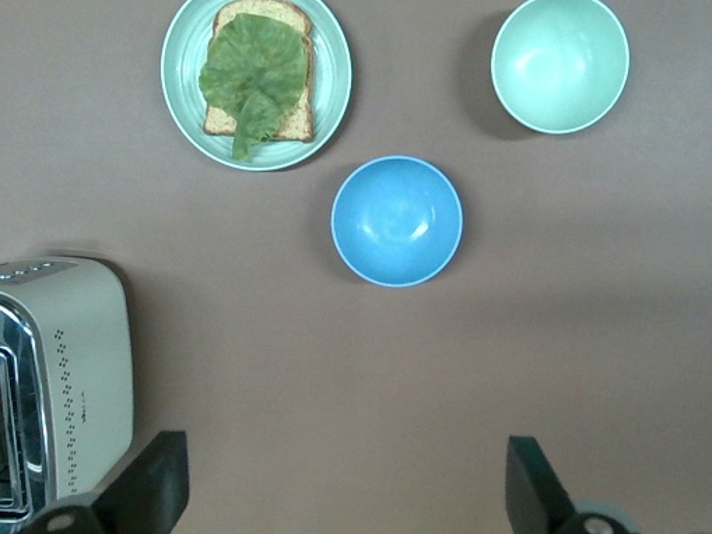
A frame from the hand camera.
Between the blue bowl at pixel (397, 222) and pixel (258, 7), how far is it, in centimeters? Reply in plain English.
Best guess: 26.4 centimetres.
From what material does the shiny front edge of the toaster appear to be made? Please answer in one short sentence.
It appears to be made of polished metal.
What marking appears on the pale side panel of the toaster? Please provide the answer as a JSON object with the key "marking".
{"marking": "small dark dots"}
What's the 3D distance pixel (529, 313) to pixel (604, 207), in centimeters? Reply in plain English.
It's about 14.7 centimetres.
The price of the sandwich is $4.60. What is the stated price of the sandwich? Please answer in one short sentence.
The stated price of the sandwich is $4.60.
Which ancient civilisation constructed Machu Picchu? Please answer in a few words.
The Inca civilisation
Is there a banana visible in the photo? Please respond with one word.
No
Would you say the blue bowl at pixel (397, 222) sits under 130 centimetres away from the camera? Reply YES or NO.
YES.
